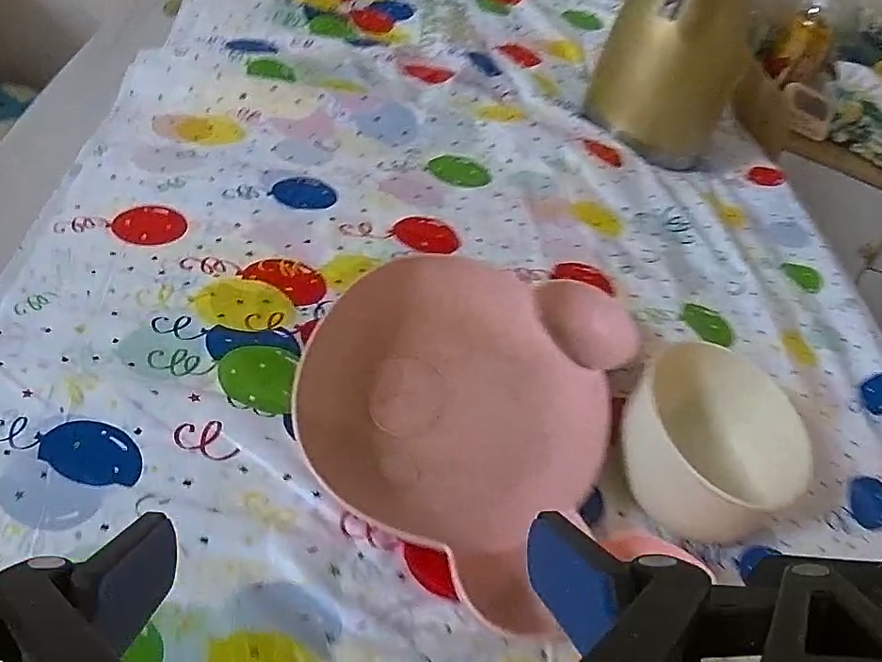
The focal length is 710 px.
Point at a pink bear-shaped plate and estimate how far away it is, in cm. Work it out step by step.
Pixel: (444, 425)
Edge pixels: (295, 383), (601, 474)
Size in pixels = sqrt((601 - 295)**2 + (474 - 383)**2) = 319 px
Physical size ~ 15.7 cm
Distance = focal length * physical size / size in pixels = 710 * 15.7 / 319 = 34.9 cm
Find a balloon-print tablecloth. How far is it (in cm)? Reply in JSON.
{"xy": [265, 124], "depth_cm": 54.2}
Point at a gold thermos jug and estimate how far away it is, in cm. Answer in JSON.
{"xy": [671, 57], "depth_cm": 56.9}
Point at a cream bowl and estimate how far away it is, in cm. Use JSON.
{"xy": [719, 443], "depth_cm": 38.9}
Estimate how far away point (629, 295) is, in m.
0.483
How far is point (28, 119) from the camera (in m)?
0.502
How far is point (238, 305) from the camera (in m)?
0.405
